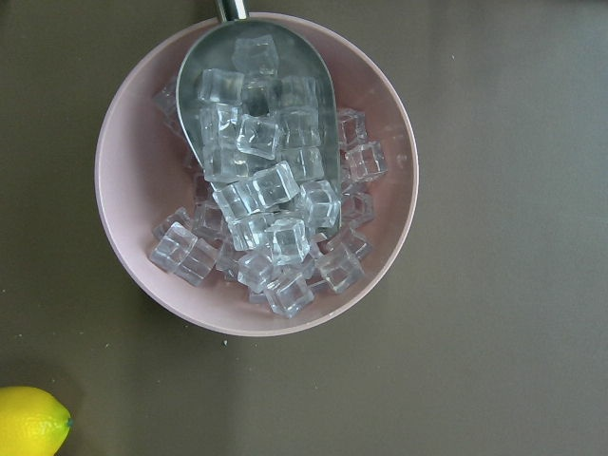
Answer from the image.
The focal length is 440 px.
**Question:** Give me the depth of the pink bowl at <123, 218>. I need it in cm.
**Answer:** roughly 28.8 cm

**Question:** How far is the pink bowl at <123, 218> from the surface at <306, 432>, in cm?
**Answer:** roughly 22.9 cm

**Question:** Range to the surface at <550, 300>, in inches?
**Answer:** roughly 14.5 in

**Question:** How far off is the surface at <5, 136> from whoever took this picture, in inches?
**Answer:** roughly 14.5 in

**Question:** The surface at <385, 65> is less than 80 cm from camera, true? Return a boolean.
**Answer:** true

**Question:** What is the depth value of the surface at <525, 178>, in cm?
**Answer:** roughly 37.0 cm

